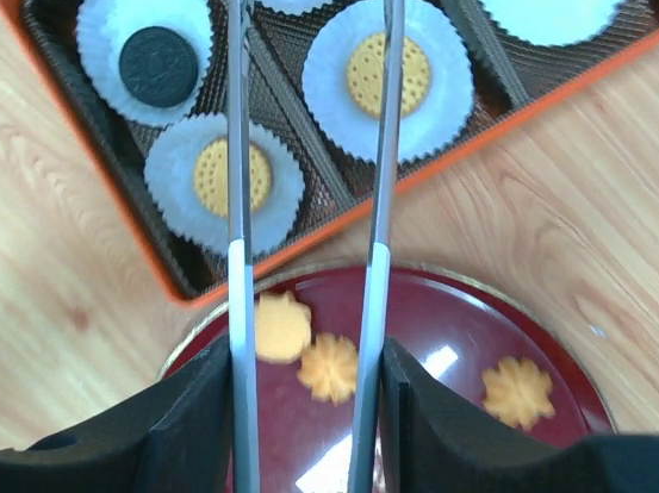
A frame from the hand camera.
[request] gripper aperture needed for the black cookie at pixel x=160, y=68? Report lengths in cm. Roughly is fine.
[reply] 5 centimetres
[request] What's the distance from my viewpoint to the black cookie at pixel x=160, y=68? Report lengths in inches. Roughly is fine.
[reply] 12 inches
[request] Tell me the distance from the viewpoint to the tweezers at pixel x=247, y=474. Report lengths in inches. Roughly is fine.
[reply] 5 inches
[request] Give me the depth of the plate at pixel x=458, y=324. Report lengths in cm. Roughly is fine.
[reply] 31 centimetres
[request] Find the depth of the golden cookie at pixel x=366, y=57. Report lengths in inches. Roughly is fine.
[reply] 11 inches
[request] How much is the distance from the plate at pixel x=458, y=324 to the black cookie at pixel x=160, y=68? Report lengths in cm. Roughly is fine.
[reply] 24 centimetres
